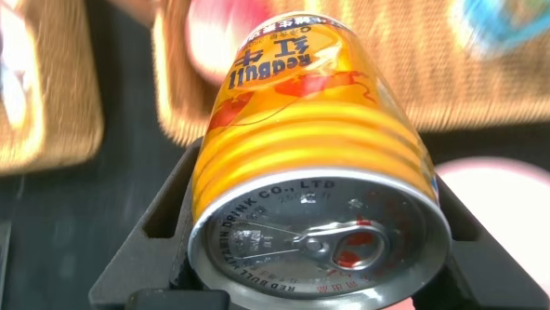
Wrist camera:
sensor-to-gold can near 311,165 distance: 6.3 centimeters.
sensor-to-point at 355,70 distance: 8.6 centimeters.
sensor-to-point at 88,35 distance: 27.9 centimeters.
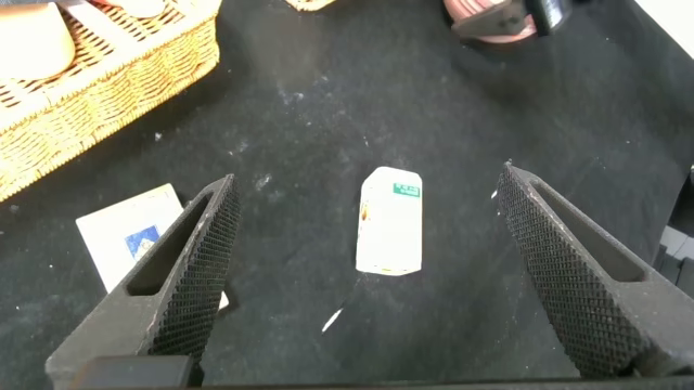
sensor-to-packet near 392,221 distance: 27.0 centimeters.
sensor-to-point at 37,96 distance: 19.7 centimeters.
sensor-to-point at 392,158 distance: 33.6 centimeters.
